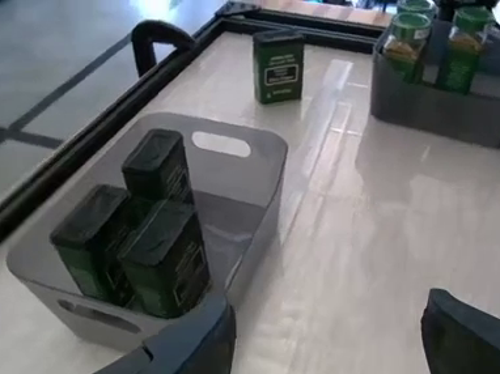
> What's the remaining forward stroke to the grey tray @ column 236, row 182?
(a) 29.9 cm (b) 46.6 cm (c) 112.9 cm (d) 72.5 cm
(a)
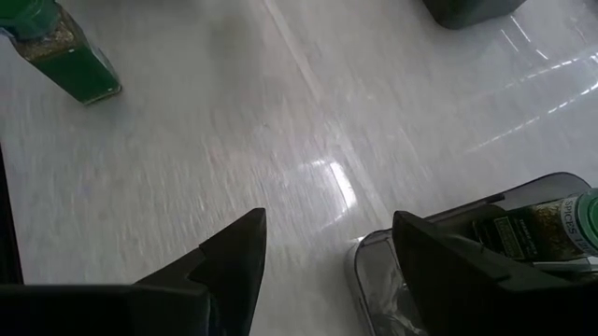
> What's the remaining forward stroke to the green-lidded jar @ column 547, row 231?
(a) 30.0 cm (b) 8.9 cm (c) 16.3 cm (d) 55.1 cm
(b)
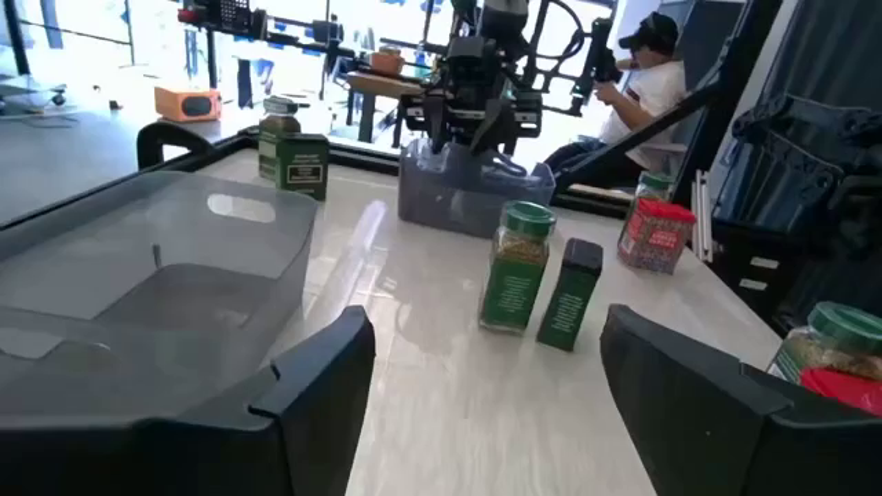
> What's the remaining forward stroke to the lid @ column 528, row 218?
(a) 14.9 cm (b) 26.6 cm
(b)
